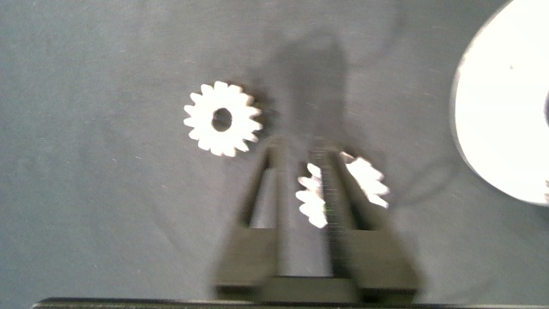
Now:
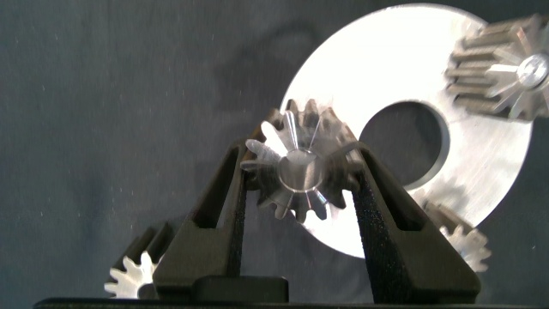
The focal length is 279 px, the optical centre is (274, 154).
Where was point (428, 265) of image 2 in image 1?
on the gripper
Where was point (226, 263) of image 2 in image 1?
on the gripper
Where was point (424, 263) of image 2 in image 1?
on the gripper
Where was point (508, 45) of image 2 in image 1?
out of view
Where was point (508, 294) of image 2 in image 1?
out of view
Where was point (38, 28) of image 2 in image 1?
out of view
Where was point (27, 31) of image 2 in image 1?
out of view
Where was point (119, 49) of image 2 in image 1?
out of view
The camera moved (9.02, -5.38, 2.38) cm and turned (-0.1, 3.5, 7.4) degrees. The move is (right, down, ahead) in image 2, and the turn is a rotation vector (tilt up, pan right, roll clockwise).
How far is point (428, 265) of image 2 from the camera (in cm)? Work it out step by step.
Same point in image 1: it moves with the camera, so can't triangulate
Estimated depth: about 6.7 cm
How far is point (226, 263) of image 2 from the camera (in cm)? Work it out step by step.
Same point in image 1: it moves with the camera, so can't triangulate
Estimated depth: about 6.8 cm
